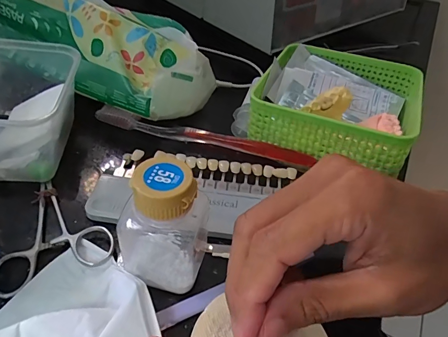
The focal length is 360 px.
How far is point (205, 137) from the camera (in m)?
0.298
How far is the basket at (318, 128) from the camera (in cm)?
32.3
